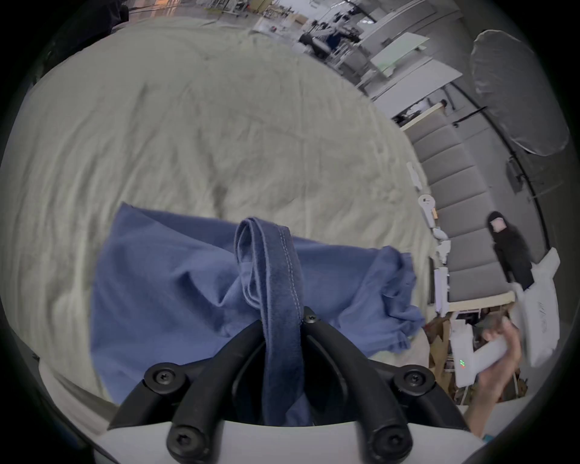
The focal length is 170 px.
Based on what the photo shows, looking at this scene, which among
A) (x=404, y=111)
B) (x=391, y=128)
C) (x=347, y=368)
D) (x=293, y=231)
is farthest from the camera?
(x=404, y=111)

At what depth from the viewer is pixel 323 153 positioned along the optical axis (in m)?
0.28

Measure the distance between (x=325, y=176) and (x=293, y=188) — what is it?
0.240 ft

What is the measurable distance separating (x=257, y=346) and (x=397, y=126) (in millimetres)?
1345

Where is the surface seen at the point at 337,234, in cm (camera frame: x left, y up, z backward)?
(-6.7, -0.2, -23.9)

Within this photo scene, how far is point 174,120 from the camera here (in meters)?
0.15

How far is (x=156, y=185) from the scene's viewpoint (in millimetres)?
129

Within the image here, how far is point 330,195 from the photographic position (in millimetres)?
252

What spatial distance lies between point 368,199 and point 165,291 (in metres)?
0.35

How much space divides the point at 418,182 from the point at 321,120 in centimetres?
55.6

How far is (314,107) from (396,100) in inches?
116.32

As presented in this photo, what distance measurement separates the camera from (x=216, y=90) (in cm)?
19.5

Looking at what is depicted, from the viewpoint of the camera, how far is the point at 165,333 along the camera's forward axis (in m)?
0.10

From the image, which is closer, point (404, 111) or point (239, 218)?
point (239, 218)

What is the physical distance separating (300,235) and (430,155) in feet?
3.51

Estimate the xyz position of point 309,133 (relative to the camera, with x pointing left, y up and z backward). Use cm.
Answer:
(-3.4, 17.7, -27.4)

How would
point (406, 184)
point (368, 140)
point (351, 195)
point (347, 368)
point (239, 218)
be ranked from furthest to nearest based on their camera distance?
point (406, 184), point (368, 140), point (351, 195), point (239, 218), point (347, 368)

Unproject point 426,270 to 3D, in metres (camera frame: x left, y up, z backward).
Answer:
(-0.427, -0.119, -0.421)

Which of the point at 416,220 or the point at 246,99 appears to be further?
the point at 416,220

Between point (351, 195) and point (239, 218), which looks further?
point (351, 195)

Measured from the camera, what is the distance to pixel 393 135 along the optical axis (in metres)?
0.67

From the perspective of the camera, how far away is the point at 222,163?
0.17 meters

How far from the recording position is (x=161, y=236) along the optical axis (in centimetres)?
12.1
